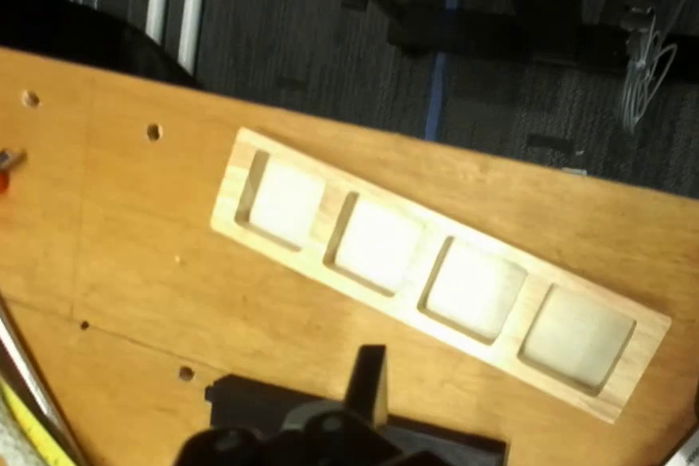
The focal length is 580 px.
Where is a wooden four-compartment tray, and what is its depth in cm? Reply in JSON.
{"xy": [509, 349], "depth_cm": 27.1}
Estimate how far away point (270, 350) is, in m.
0.31
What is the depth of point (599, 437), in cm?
27.4
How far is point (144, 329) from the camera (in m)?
0.33
